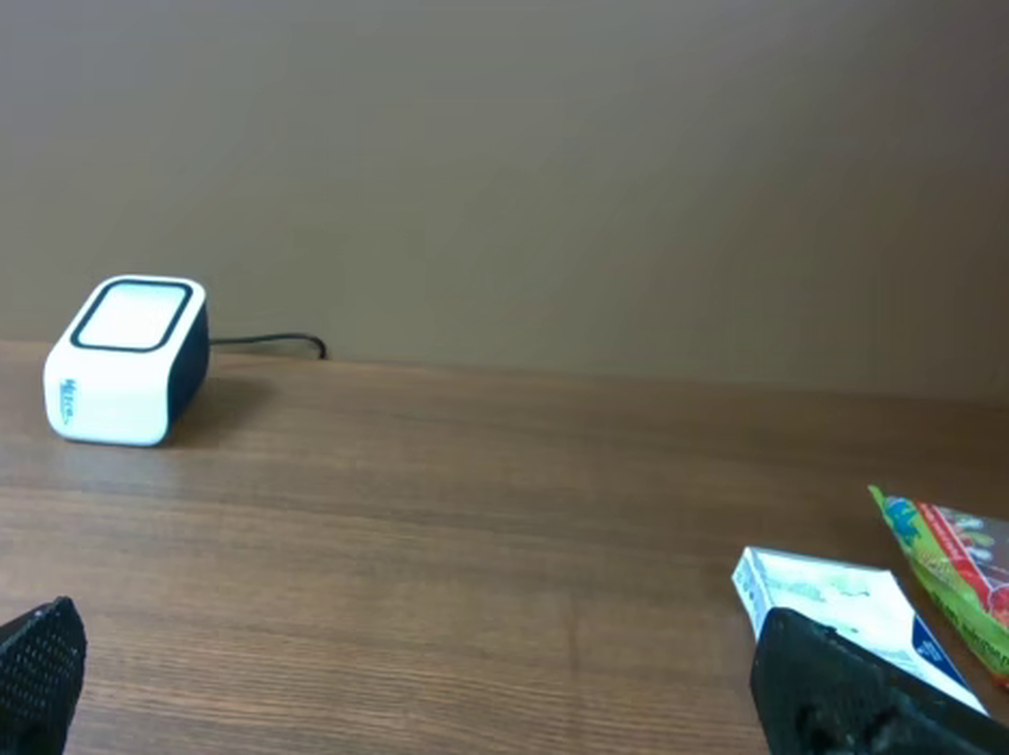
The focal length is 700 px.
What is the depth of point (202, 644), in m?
0.334
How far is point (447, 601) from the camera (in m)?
0.369
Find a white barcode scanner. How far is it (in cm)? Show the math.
Pixel: (127, 363)
Edges: (49, 354), (207, 364)
Size in pixels = √((207 - 49)² + (364 - 354)²) = 158 px
Physical size ≈ 11.1 cm
Depth = focal length · physical size / size in pixels = 700 · 11.1 / 158 = 49.2 cm
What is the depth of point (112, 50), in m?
0.546
